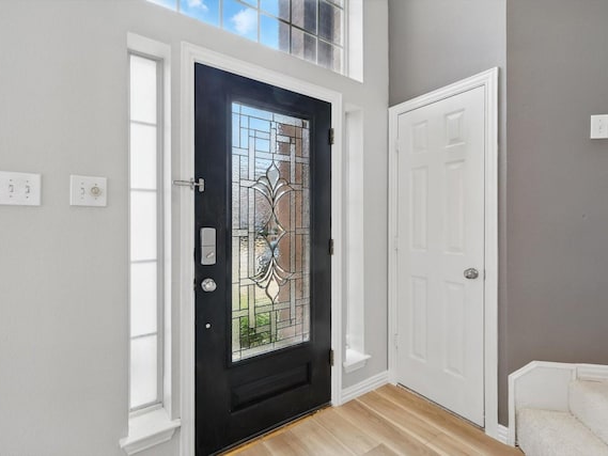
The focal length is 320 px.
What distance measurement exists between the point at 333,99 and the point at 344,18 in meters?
0.70

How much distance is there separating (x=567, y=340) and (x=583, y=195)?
0.79m

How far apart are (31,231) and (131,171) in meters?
0.49

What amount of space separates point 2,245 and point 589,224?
8.83 feet

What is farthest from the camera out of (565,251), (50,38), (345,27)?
(345,27)

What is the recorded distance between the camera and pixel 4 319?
1111 mm

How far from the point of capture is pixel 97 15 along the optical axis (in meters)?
1.28

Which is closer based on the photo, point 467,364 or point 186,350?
point 186,350

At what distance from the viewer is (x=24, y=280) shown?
1.15 metres

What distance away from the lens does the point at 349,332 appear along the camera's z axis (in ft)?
7.79

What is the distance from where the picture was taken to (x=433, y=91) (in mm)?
2152

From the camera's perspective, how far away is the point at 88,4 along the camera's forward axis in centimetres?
126

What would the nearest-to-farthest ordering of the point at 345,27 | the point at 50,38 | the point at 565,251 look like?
the point at 50,38, the point at 565,251, the point at 345,27

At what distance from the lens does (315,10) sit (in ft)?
7.15

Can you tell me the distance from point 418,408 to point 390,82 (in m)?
2.26

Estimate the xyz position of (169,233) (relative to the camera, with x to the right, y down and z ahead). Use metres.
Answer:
(-0.64, 0.03, 1.51)

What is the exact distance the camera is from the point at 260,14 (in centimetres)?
188

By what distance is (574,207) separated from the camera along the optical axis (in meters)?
1.81

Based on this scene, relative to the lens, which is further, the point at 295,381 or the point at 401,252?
the point at 401,252

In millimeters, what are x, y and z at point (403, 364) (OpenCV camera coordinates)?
(707, 979, 2354)

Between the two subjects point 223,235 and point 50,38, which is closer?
point 50,38

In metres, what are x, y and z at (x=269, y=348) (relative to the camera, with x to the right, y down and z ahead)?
(-0.20, 0.69, 1.86)

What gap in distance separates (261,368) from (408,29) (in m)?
2.45
